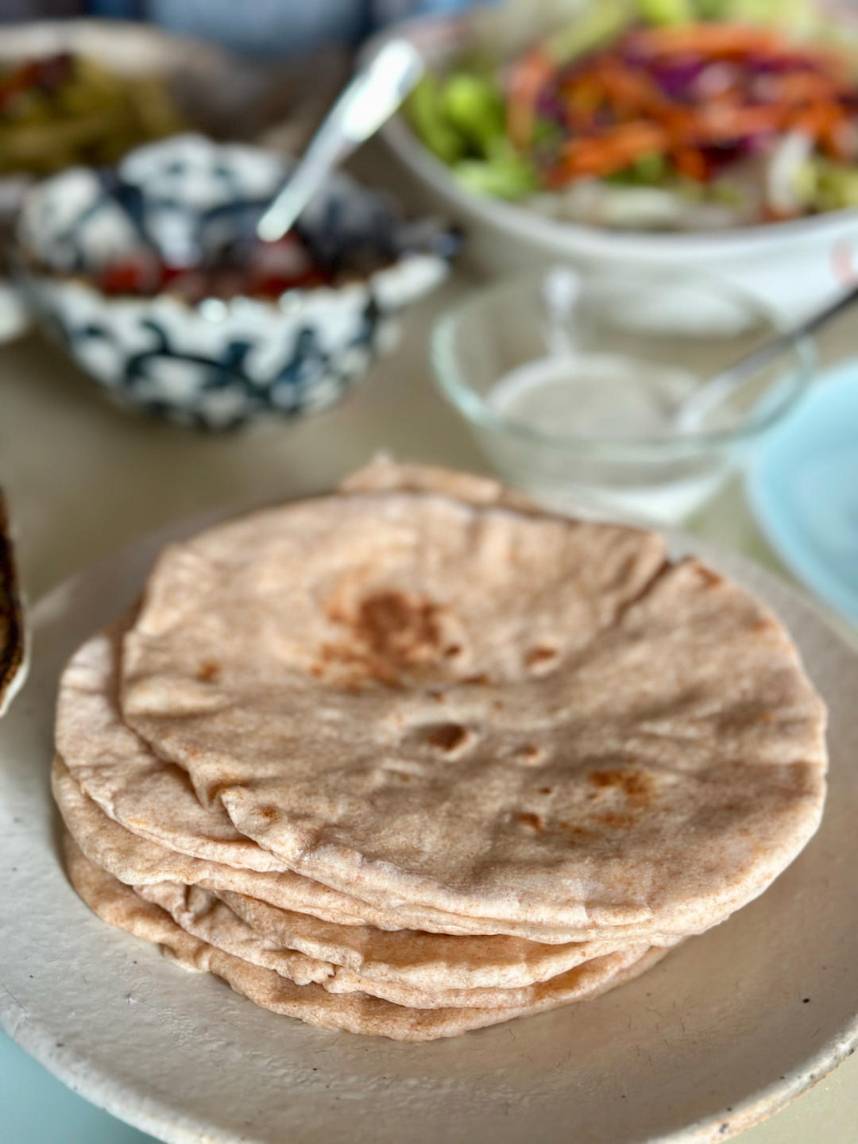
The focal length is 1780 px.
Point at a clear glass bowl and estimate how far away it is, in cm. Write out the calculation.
Pixel: (613, 387)
Opposite edges: (434, 369), (795, 400)
Span in pixels = sqrt((795 - 434)^2 + (400 - 369)^2) = 362 px
True span: about 11.9 cm
Depth = focal length * true span / span in pixels = 1780 * 11.9 / 362 = 58.5 cm
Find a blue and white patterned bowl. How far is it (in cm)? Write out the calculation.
Pixel: (214, 330)
Opposite edges: (15, 259), (430, 290)
Span in pixels = sqrt((430 - 15)^2 + (290 - 259)^2) = 416 px
True span: about 13.0 cm
Depth = focal length * true span / span in pixels = 1780 * 13.0 / 416 = 55.6 cm
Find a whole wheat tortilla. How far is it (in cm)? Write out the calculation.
Pixel: (481, 713)
Opposite edges: (133, 633), (819, 787)
Span in pixels = sqrt((819 - 133)^2 + (787 - 633)^2) = 703 px
True span: about 17.0 cm
Depth = focal length * true span / span in pixels = 1780 * 17.0 / 703 = 43.0 cm
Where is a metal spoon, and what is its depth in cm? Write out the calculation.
Pixel: (345, 132)
Opposite edges: (259, 237), (412, 44)
Span in pixels = sqrt((412 - 259)^2 + (237 - 44)^2) = 246 px
True span: about 8.8 cm
Depth = focal length * true span / span in pixels = 1780 * 8.8 / 246 = 63.7 cm
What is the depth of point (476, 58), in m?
0.75
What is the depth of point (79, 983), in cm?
39.6
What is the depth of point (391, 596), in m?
0.46
